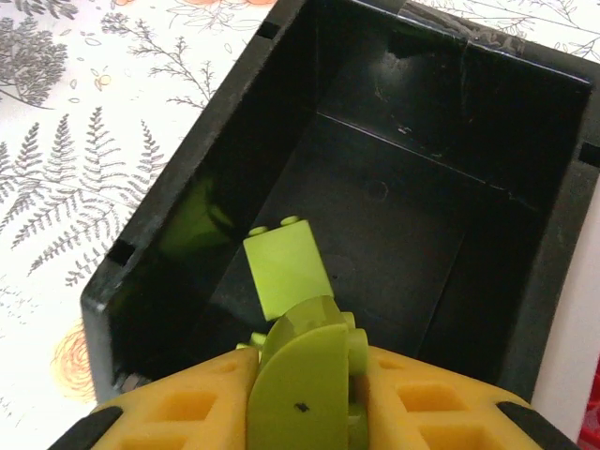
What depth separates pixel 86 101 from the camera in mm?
217

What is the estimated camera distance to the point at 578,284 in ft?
0.321

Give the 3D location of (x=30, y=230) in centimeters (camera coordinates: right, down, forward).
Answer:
(-14.6, 0.3, 19.4)

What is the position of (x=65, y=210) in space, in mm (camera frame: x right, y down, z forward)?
(-129, -8, 197)

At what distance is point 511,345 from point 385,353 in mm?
38

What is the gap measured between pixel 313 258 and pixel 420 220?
6.0 centimetres

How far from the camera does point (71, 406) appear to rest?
16.7cm

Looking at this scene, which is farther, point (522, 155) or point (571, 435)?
point (522, 155)

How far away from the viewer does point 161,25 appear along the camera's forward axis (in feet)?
0.761

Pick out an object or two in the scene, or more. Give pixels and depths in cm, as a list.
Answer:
- rounded yellow-green lego [302, 370]: 6.8 cm
- black bin [525, 281]: 10.2 cm

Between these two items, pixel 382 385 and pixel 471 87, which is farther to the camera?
pixel 471 87

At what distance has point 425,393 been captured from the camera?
7.1cm

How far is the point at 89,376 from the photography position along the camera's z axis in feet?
0.560

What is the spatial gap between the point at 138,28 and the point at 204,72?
5.9 centimetres

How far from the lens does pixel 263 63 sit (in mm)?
124

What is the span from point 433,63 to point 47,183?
206 millimetres

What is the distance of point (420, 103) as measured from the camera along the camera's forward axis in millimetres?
160

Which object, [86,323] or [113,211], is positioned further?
[113,211]
